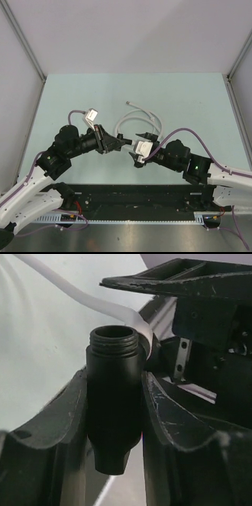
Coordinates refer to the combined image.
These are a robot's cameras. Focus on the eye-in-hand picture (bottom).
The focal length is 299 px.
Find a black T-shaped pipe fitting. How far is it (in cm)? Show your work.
Pixel: (114, 397)
Endpoints: (114, 325), (114, 475)
Apparent size = 475 - 325 = 150 px
Physical size ~ 6.5 cm
Distance from the camera = focal length * physical size / apparent size = 299 * 6.5 / 150 = 13.0 cm
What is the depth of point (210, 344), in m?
0.226
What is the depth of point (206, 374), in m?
0.243
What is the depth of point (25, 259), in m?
0.460
